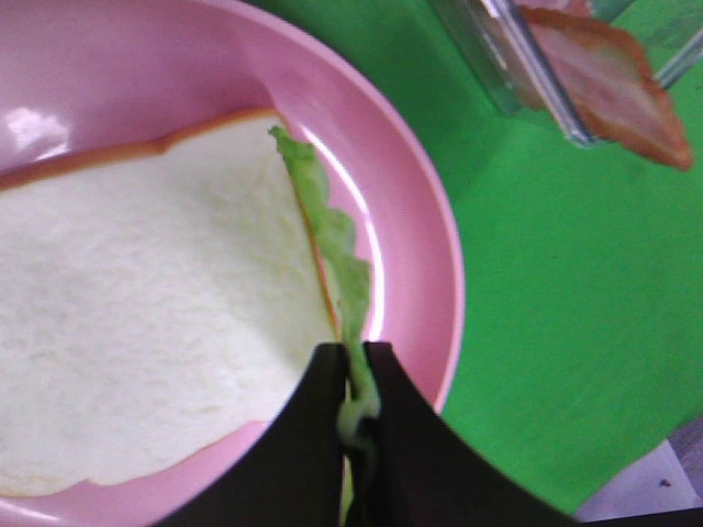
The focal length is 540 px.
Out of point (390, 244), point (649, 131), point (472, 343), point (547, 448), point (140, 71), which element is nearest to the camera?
point (649, 131)

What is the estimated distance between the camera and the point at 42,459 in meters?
0.165

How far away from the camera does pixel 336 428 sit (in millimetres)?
87

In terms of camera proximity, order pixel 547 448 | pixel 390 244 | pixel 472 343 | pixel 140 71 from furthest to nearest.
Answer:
pixel 547 448
pixel 472 343
pixel 390 244
pixel 140 71

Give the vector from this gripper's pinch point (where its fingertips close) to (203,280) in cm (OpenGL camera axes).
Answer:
(-4.4, 1.9, -4.4)

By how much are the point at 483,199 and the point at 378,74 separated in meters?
0.067

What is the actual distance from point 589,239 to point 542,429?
9.6 cm

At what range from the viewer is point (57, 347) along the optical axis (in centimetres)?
15.6

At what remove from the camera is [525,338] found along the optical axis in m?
0.246

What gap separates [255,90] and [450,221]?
0.251ft

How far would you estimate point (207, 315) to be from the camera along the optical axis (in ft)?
0.552

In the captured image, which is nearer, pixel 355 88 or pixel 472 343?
pixel 355 88

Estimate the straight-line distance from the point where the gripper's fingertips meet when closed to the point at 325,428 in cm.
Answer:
3.8

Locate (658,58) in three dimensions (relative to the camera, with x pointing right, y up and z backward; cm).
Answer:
(10.4, 6.1, -18.5)

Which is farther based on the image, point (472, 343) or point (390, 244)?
point (472, 343)

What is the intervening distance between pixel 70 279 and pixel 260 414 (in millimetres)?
74

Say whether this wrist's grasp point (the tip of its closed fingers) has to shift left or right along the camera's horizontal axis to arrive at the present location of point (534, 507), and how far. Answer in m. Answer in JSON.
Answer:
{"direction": "right", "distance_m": 0.021}

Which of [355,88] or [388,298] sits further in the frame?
[388,298]

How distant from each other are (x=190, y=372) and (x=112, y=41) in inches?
3.95

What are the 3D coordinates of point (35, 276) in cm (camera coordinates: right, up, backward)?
(-8.6, -1.0, -14.9)

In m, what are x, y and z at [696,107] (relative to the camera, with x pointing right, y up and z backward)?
(0.155, 0.059, -0.244)

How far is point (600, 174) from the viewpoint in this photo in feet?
0.776

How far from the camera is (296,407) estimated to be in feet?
0.292

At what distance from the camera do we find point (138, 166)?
150 millimetres

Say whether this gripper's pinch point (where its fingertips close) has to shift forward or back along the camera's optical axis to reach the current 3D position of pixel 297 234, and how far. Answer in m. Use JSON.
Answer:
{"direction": "forward", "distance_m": 0.051}

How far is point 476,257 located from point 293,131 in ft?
0.319

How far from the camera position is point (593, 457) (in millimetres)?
283
